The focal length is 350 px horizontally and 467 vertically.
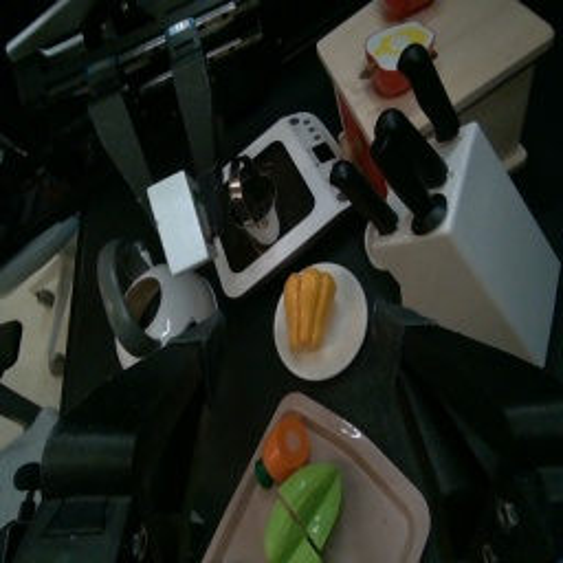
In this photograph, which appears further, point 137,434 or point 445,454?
point 445,454

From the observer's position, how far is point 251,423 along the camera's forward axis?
356 millimetres

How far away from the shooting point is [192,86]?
186mm

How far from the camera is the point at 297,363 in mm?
355

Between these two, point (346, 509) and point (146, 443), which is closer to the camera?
point (146, 443)

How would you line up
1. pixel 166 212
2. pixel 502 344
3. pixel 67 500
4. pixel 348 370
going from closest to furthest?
pixel 67 500, pixel 166 212, pixel 502 344, pixel 348 370

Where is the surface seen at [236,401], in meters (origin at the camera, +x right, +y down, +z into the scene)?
(-0.048, 0.096, 0.373)

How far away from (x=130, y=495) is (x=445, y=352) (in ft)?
0.273

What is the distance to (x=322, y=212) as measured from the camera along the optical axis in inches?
15.02

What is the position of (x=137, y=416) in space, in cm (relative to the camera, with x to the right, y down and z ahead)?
(-3.2, 2.3, 7.7)

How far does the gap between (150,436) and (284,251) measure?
31.0cm

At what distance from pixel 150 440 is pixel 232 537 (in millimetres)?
289

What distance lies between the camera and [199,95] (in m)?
0.186

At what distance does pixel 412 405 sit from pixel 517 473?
4.7 centimetres

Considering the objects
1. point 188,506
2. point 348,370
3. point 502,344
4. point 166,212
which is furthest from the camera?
point 348,370

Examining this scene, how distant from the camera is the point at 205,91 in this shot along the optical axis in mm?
186

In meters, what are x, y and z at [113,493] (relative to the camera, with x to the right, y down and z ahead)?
(-0.034, 0.032, 0.070)

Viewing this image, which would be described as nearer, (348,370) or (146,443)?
(146,443)

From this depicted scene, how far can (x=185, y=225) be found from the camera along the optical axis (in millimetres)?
164

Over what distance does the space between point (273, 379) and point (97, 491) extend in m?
0.301

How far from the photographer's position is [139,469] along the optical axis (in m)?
0.074

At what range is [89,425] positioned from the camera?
0.244 feet
